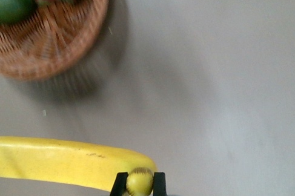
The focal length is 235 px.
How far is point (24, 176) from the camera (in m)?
0.180
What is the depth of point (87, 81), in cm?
38.6
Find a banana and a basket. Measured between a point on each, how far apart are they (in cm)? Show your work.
Banana: pixel (52, 160), depth ~ 17.7 cm
Basket: pixel (52, 45), depth ~ 36.8 cm
Offset across the image ~ 15.8 cm
Depth offset = 36.8 - 17.7 = 19.1 cm
Total distance = sqrt(offset across the image**2 + depth offset**2) = sqrt(15.8**2 + 19.1**2) = 24.8 cm
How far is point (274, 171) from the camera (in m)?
0.339
